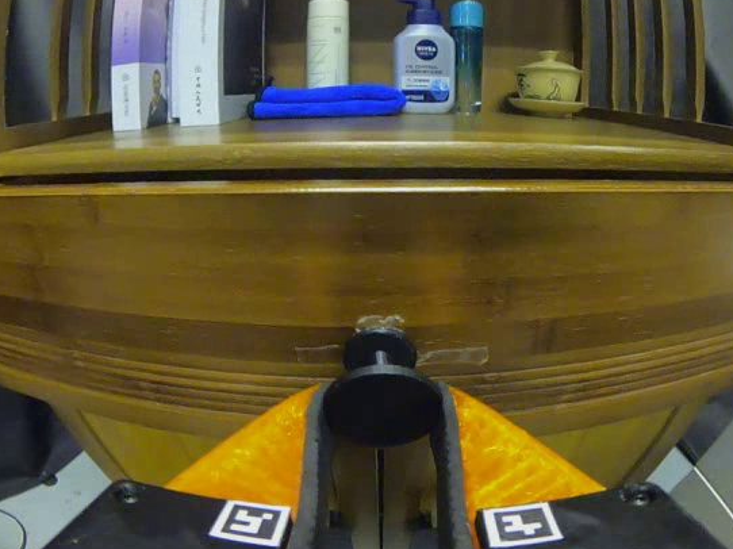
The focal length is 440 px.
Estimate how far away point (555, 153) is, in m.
0.204
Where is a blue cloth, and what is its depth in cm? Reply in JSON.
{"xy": [357, 92], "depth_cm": 38.3}
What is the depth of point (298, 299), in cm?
16.0
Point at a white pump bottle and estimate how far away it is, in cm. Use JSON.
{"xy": [326, 11], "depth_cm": 40.3}
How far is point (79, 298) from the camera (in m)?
0.160
